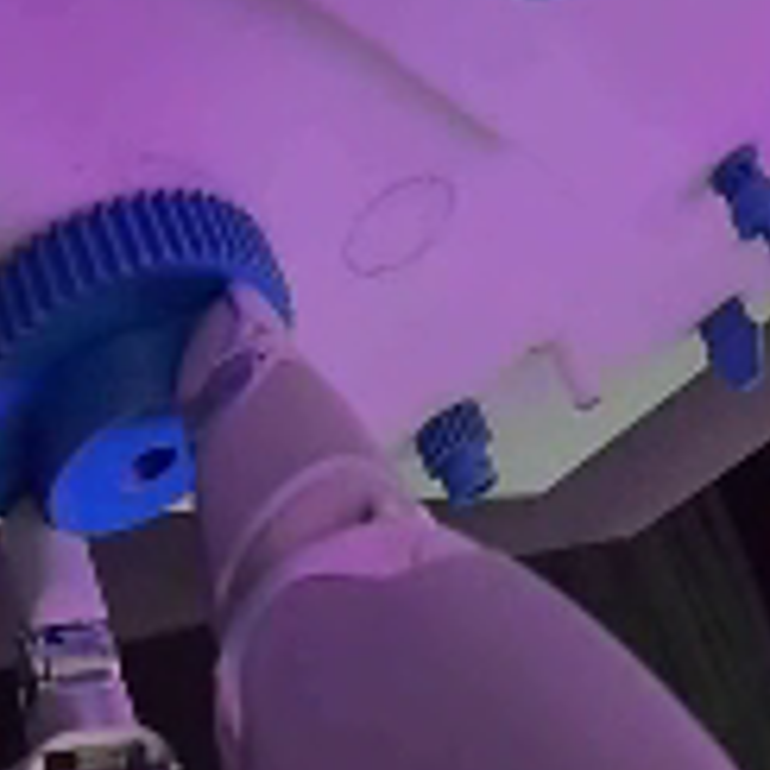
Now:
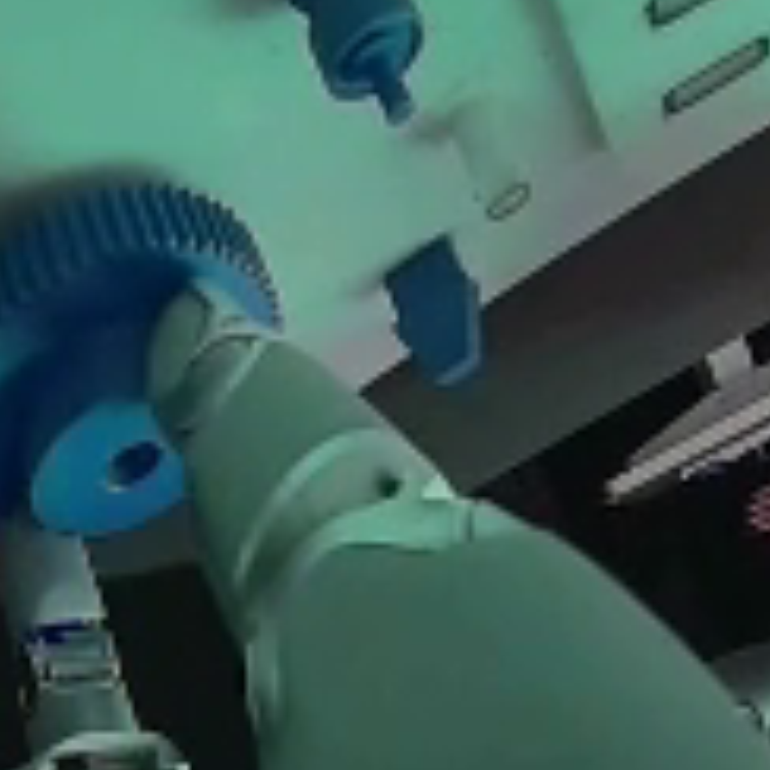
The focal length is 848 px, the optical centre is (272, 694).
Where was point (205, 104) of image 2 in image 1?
[657, 236]
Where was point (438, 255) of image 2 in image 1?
[735, 307]
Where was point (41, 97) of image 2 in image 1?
[599, 237]
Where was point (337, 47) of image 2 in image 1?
[748, 215]
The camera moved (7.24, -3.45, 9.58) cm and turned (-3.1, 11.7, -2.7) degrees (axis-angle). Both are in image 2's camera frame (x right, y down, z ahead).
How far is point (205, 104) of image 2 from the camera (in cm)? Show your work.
Same point in image 1: (657, 236)
Lens distortion: too large to triangulate
Estimated depth ≈ 10.9 cm
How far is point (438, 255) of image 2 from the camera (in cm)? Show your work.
Same point in image 1: (735, 307)
Lens distortion: too large to triangulate
Estimated depth ≈ 18.3 cm
